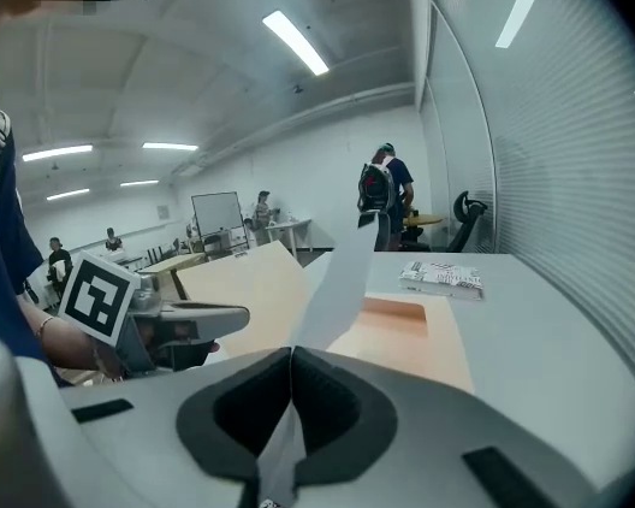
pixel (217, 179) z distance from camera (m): 4.8
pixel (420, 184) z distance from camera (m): 2.8
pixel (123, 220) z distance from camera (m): 3.7
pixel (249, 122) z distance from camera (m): 3.3
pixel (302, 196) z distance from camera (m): 3.9
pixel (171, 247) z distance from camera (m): 5.2
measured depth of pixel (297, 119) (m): 3.1
